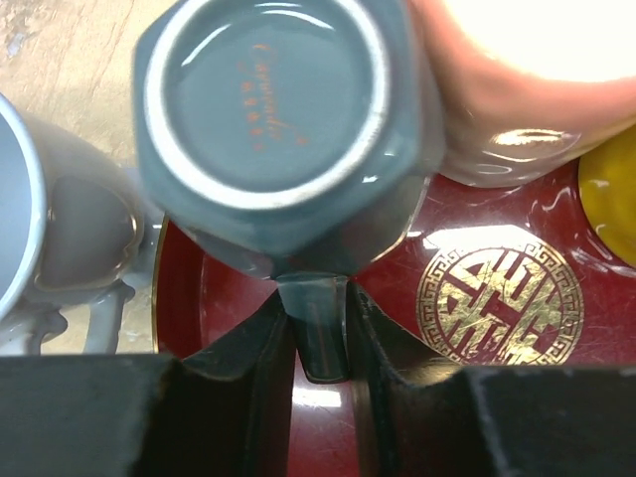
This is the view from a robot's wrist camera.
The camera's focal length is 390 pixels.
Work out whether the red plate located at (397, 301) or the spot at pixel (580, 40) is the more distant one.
The red plate located at (397, 301).
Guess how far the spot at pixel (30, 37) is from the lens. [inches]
8.7 in.
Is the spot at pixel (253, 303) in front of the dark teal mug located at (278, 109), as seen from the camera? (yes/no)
No.
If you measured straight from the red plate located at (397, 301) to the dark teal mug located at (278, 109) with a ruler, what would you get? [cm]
12.3 cm.
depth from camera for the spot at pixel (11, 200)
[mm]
149 mm.
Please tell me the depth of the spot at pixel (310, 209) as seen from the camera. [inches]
3.0 in.
